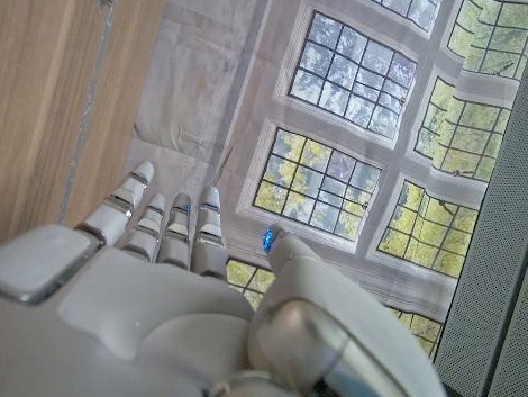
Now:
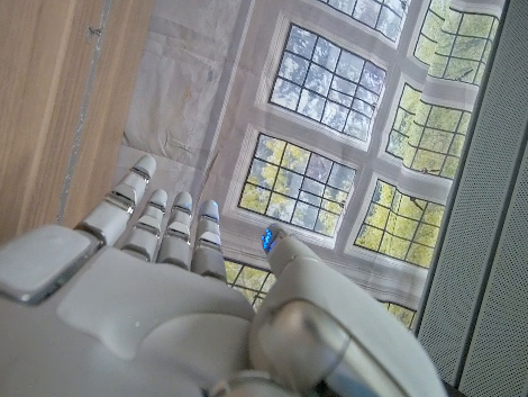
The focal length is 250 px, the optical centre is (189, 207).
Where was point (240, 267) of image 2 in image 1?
[254, 269]
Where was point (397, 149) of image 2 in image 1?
[426, 148]
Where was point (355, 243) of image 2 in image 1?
[378, 248]
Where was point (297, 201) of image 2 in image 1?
[316, 201]
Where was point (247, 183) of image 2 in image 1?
[263, 181]
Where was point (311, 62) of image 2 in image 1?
[335, 53]
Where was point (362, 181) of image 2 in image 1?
[387, 182]
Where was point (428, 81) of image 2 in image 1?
[462, 76]
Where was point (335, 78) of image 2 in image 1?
[360, 70]
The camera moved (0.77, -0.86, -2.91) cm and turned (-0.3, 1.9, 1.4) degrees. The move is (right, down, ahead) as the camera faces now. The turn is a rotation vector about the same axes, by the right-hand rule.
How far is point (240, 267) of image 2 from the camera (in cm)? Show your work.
Match in image 1: (254, 269)
Lens distortion: small, but non-square pixels can throw off triangulation
Depth: about 59.4 cm
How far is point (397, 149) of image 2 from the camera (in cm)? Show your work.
Match in image 1: (426, 148)
Lens distortion: small
Without the rotation = (426, 148) rotated by (0.3, -1.9, -1.4) degrees = (410, 143)
Parallax in x = 410 - 397 = 13 px
Pixels from centre = 410 - 189 = 221 px
Depth = (focal length * move right - pixels from centre * move ahead) / parallax = (250 * 0.77 - 221 * (-2.91)) / 13 = (192.5 - (-643.11)) / 13 = 835.61 / 13 = 64.3 cm
